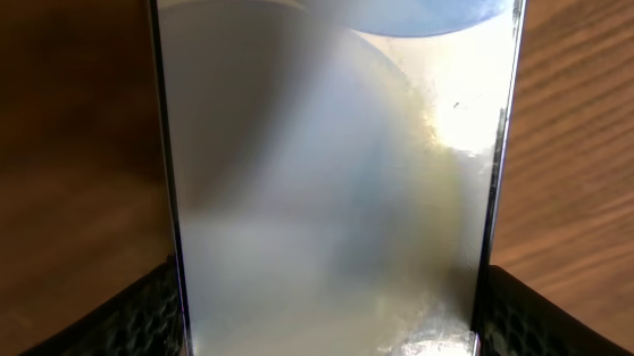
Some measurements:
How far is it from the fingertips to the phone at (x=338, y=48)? 5.9cm
